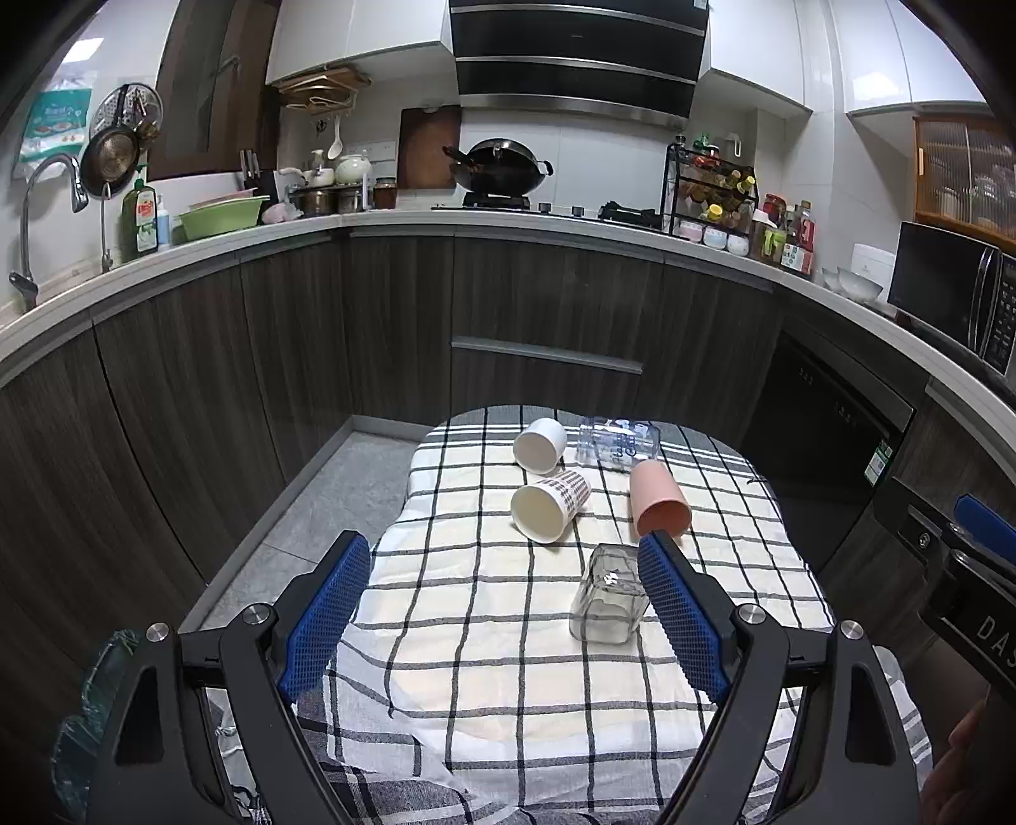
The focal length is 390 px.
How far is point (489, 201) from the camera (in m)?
1.15
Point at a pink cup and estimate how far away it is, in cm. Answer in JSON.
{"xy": [658, 499], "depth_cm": 42.9}
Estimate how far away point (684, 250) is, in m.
0.90
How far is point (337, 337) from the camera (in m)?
1.20
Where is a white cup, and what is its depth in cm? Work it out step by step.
Pixel: (545, 505)
Opposite edges: (525, 485), (572, 518)
Size in pixels = √((572 - 525)² + (518 - 485)²) = 57 px
Physical size ≈ 6.6 cm
Depth = focal length × physical size / size in pixels = 390 × 6.6 / 57 = 45.2 cm
